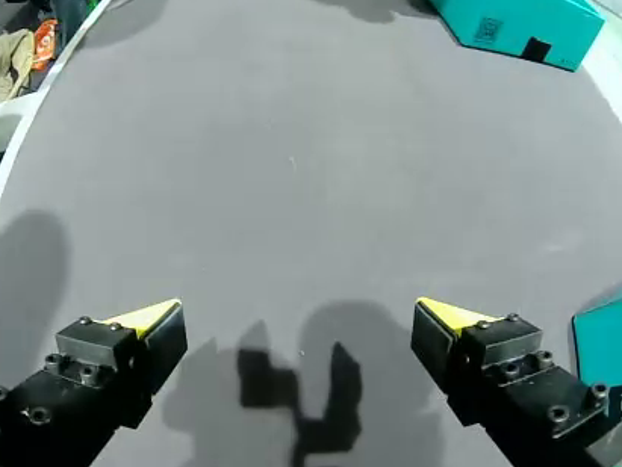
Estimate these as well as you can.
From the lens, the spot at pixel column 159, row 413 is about 19 centimeters away.
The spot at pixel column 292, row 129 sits 30 centimeters from the camera.
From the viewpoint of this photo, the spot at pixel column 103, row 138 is 28 centimeters away.
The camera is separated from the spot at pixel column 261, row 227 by 26 centimeters.
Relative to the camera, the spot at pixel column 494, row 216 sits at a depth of 27 centimeters.
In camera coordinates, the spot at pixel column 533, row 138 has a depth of 32 centimeters.
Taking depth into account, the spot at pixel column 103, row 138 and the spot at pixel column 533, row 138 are 51 centimeters apart.
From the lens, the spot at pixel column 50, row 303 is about 21 centimeters away.
